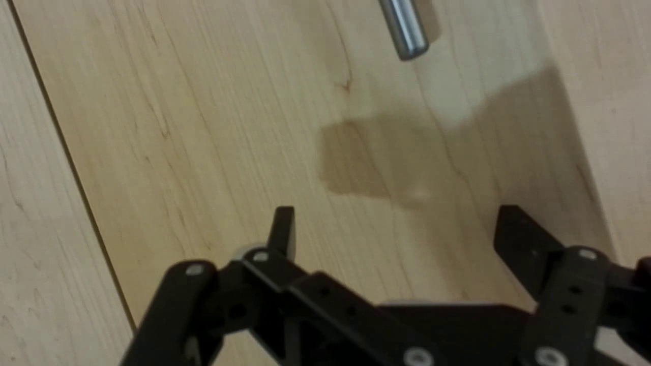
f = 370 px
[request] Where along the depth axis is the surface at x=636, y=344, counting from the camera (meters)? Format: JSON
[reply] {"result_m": 0.112}
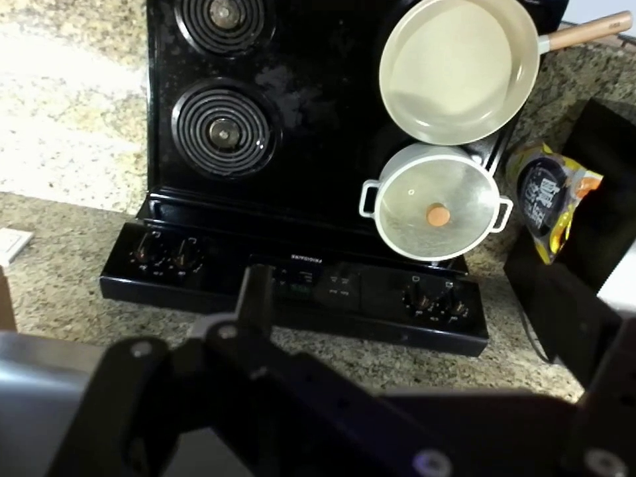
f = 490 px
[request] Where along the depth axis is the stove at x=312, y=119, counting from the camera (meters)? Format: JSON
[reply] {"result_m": 0.997}
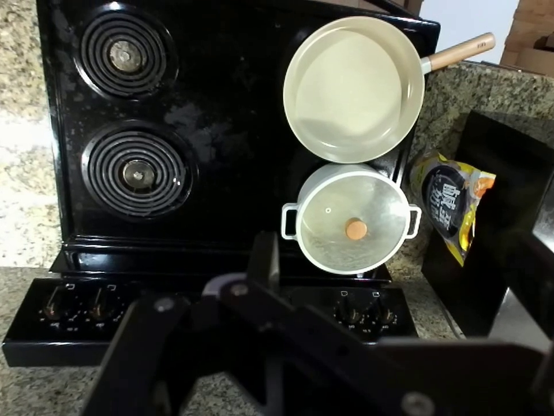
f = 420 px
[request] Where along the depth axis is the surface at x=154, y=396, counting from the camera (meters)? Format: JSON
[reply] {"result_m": 0.082}
